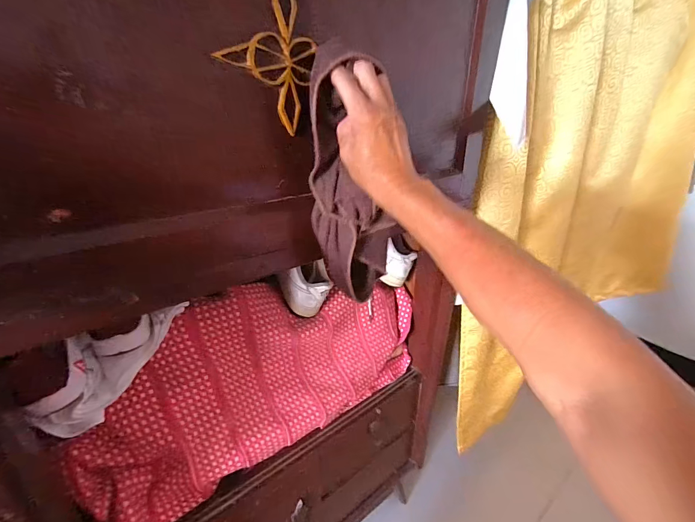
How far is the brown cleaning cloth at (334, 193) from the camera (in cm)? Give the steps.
Opposite edges: (338, 41), (362, 302)
Real size ≈ 29.5 cm
Size in pixels = √((362 − 338)² + (302 − 41)²) = 262 px
Focal length ≈ 340 px
Depth = focal length × real size / size in pixels = 340 × 29.5 / 262 = 38.3 cm
